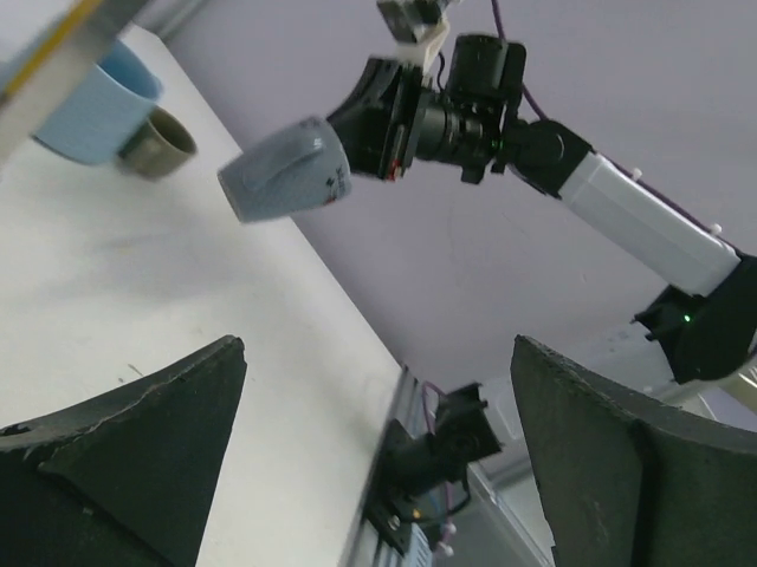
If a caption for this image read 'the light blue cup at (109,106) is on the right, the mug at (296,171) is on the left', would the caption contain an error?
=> yes
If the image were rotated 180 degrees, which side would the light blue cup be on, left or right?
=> right
